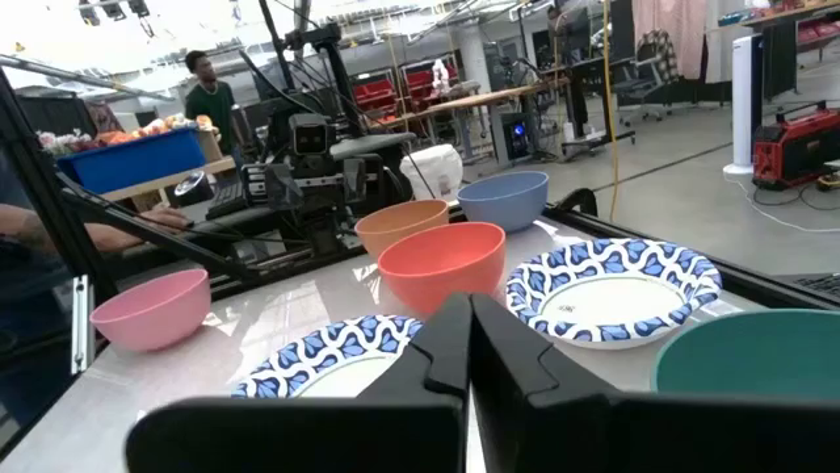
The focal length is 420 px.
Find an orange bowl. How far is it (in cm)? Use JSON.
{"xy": [429, 277], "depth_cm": 43.7}
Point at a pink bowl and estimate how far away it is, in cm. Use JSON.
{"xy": [152, 315], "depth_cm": 53.1}
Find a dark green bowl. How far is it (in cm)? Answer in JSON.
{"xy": [754, 354], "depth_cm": 24.5}
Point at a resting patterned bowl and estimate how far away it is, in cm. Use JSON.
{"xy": [605, 293], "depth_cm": 41.0}
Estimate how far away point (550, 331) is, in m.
0.345
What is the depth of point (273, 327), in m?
0.559
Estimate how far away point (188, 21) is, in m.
3.921
